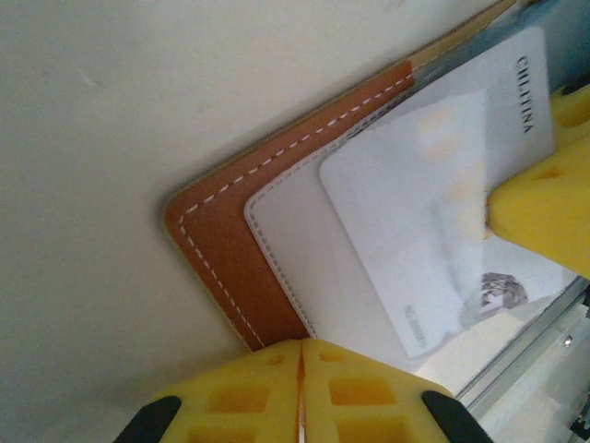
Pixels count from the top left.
Supposing the image were spun a quarter turn four times, would the card seen at (433, 212) lie to the right or left of the wallet seen at (235, 249)? Answer: right
With zero at the image's left edge, would a horizontal ruler reading at the wallet seen at (235, 249) exceed one at the card seen at (433, 212)? Answer: no
